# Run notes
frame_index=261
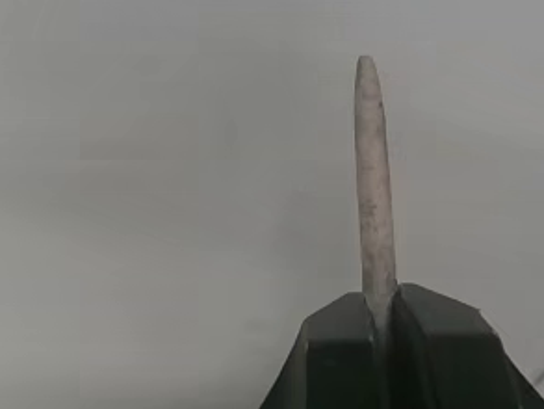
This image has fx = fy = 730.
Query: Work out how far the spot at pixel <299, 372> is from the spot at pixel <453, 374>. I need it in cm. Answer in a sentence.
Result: The segment joining the spot at pixel <299, 372> and the spot at pixel <453, 374> has a length of 1.5cm.
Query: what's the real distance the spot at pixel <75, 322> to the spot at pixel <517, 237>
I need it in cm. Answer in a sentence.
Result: As the crow flies, the spot at pixel <75, 322> to the spot at pixel <517, 237> is 8.5cm.
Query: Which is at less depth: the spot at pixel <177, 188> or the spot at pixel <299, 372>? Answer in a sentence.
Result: Comparing the spot at pixel <177, 188> with the spot at pixel <299, 372>, the nearer to the camera is the spot at pixel <299, 372>.
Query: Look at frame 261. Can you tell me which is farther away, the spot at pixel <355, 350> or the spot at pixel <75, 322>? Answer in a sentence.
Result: Comparing how far the spot at pixel <355, 350> and the spot at pixel <75, 322> are from the camera, the farther is the spot at pixel <75, 322>.
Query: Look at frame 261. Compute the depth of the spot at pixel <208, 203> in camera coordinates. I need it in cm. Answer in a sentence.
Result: The spot at pixel <208, 203> appears at a camera distance of 14.2cm.
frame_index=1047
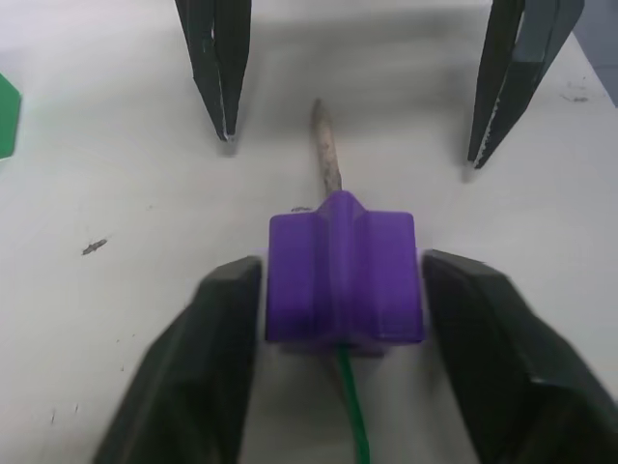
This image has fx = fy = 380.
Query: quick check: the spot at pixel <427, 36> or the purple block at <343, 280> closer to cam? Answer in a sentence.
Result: In this photo, of the spot at pixel <427, 36> and the purple block at <343, 280>, the one closer to the camera is the purple block at <343, 280>.
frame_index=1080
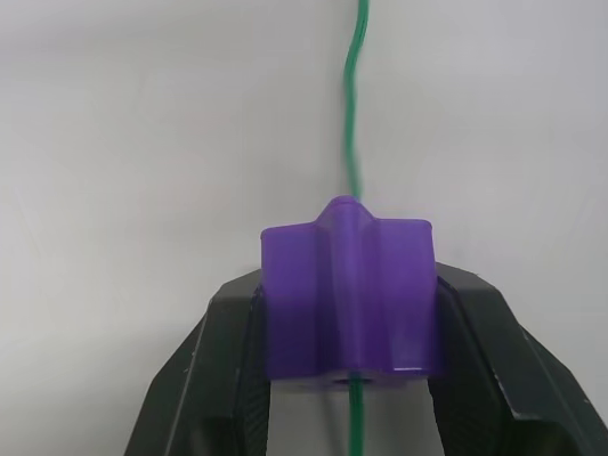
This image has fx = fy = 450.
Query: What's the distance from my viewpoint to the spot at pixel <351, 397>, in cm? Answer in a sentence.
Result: Along the camera's viewing axis, the spot at pixel <351, 397> is 8.6cm out.
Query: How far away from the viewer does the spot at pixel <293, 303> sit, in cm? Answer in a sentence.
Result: The z-distance from the camera to the spot at pixel <293, 303> is 8.0cm.
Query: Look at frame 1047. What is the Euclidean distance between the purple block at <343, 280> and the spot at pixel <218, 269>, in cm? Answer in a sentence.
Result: The spot at pixel <218, 269> lies at a distance from the purple block at <343, 280> of about 3.4cm.
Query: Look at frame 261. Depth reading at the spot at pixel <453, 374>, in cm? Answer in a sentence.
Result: The range from the camera to the spot at pixel <453, 374> is 7.0cm.
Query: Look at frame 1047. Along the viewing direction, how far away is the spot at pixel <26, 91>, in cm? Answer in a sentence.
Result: The camera sees the spot at pixel <26, 91> at a depth of 14.2cm.
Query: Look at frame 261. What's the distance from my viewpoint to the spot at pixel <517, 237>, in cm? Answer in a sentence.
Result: The camera is separated from the spot at pixel <517, 237> by 14.1cm.
